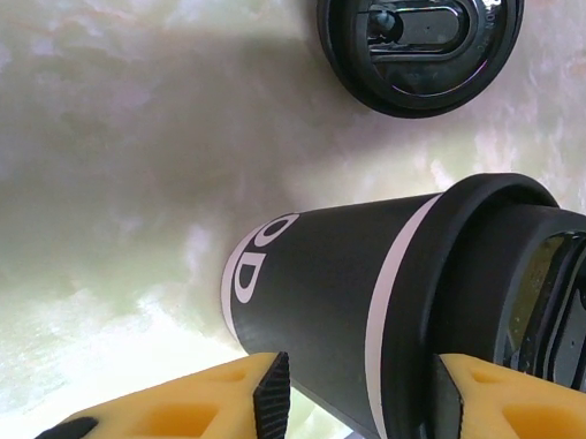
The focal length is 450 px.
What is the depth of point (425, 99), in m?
0.201
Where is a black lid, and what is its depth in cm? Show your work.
Position in the image: (421, 6)
Edges: (319, 23), (519, 23)
Span in pixels = 519 - 319 = 200 px
Physical span ≈ 8.5 cm
Depth = focal length · physical span / span in pixels = 450 · 8.5 / 200 = 19.1 cm
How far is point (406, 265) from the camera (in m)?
0.102
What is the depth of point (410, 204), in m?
0.125
